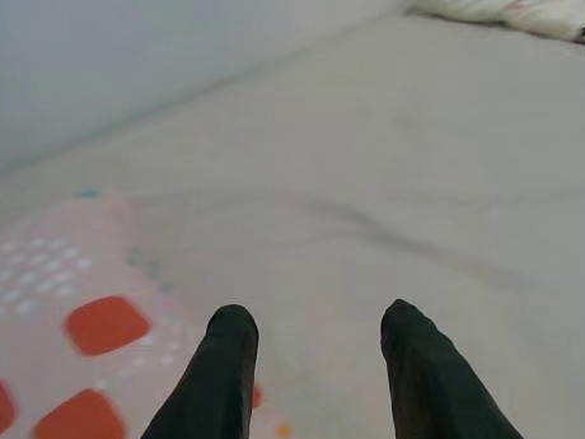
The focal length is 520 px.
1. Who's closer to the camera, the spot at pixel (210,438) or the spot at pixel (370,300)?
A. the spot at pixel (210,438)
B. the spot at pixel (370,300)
A. the spot at pixel (210,438)
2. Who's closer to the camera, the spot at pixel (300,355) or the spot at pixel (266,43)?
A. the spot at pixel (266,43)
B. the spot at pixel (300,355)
B. the spot at pixel (300,355)
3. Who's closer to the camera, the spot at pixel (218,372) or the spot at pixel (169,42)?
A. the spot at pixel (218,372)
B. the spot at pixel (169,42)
A. the spot at pixel (218,372)
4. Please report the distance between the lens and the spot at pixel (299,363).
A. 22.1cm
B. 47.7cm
B. 47.7cm
